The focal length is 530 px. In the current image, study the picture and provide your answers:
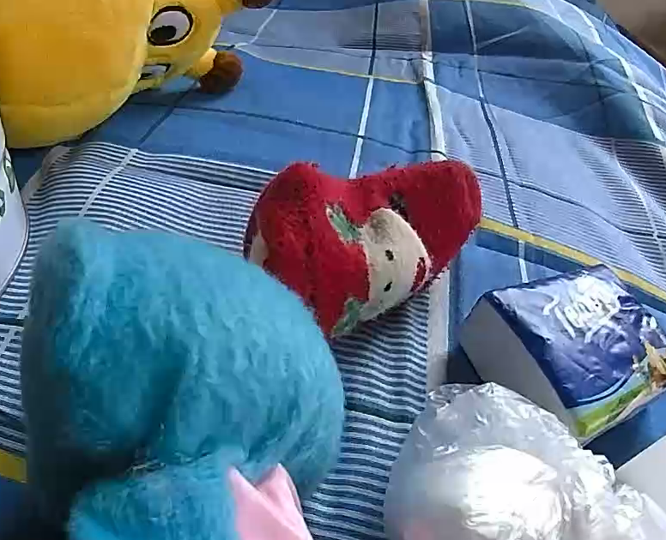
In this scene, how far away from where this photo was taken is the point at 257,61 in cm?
33.4

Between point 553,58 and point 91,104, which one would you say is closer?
point 91,104

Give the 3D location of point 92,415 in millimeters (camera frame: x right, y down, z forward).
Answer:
(-36, 21, 71)

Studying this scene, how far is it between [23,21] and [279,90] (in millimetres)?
158

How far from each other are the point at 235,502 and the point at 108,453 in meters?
0.021

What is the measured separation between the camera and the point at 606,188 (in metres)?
0.289

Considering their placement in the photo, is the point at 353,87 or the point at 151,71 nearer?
the point at 151,71

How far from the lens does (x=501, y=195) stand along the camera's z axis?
25.2cm

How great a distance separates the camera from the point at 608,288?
0.578 feet

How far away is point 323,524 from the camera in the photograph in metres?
0.119

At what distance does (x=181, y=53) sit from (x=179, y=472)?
0.724 feet

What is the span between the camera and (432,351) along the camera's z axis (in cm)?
16.9

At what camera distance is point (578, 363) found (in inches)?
5.69

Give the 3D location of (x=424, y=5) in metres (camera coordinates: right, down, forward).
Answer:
(0.091, -0.242, 0.430)

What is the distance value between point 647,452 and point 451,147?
0.184 m

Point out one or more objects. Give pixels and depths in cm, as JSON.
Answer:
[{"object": "yellow giraffe plush", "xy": [98, 33], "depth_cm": 17.8}, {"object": "blue tissue pack", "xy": [574, 350], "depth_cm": 14.7}, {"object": "red fuzzy sock", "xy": [364, 238], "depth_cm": 15.7}]

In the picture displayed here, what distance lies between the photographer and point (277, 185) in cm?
15.4
